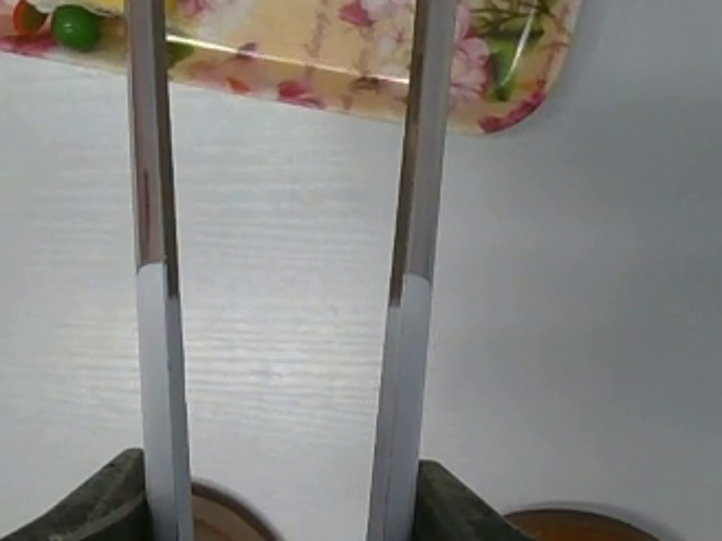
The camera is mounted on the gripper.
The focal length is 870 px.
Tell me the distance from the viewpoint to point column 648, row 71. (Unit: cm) Maybe 25.6 centimeters.
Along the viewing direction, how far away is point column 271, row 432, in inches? 11.5 inches from the camera.
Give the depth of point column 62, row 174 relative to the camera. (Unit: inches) I'd say 11.2 inches.
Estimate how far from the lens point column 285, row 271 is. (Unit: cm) That's 28.1 centimeters.
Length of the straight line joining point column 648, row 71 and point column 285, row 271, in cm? Roughly 12.2 centimeters in a straight line.
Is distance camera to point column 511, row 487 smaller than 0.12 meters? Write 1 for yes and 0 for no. 0
